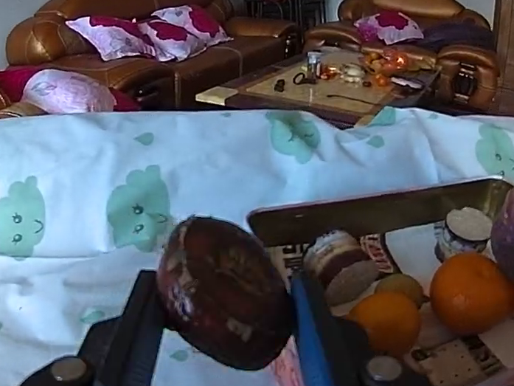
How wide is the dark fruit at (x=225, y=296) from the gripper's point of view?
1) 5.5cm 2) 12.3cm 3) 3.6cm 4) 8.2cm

3

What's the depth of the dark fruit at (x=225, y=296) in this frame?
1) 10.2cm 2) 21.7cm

1

